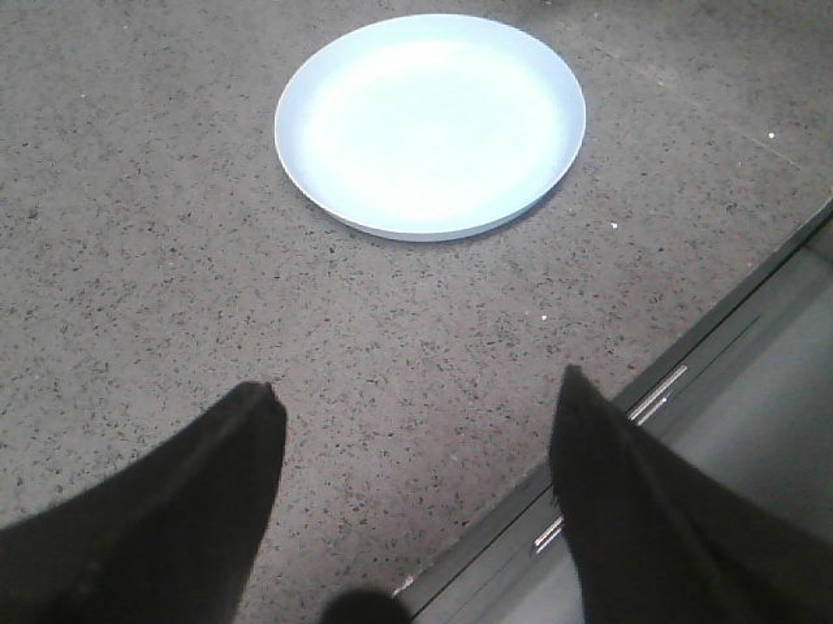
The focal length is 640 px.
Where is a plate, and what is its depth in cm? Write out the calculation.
Location: (426, 126)
Edges: (275, 127), (583, 127)
Apparent span = 583 - 275 = 308 px
True span ~ 18.1 cm
Depth = focal length * true span / apparent span = 640 * 18.1 / 308 = 37.6 cm
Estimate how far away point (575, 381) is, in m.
0.112
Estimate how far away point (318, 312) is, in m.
0.331
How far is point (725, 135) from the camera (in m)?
0.381
